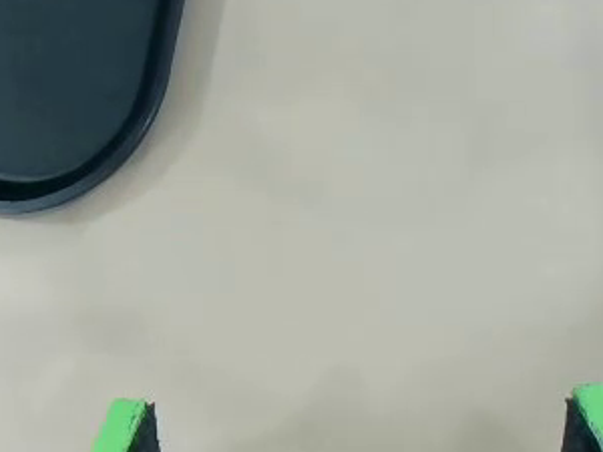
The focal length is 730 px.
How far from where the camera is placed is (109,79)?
278mm

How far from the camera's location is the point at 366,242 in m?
0.27

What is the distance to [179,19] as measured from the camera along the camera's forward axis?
10.88 inches

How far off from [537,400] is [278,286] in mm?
104

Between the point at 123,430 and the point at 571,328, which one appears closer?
the point at 123,430

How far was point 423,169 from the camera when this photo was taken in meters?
0.27

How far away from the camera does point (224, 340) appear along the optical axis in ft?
0.86

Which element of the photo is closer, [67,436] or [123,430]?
[123,430]

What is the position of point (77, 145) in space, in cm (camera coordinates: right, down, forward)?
(-8.8, -3.1, 27.5)

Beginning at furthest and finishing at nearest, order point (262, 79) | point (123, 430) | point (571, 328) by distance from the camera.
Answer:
point (262, 79) > point (571, 328) > point (123, 430)

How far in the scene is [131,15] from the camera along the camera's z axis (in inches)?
11.10

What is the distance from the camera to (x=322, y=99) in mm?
274

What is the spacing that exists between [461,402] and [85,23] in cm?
21.0

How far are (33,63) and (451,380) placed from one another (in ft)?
0.68

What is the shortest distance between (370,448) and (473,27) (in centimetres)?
16.6

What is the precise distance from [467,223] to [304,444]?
0.329 ft

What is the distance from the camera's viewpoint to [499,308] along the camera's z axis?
0.26 metres

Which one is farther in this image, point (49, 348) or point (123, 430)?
point (49, 348)

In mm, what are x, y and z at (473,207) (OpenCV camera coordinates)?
(63, -7, 264)

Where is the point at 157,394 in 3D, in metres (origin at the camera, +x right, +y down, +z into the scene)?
(-0.054, 0.062, 0.262)

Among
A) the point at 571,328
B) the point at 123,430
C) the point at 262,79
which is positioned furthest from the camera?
the point at 262,79

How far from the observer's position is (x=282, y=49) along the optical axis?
0.914 ft

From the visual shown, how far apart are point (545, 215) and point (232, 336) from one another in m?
0.12
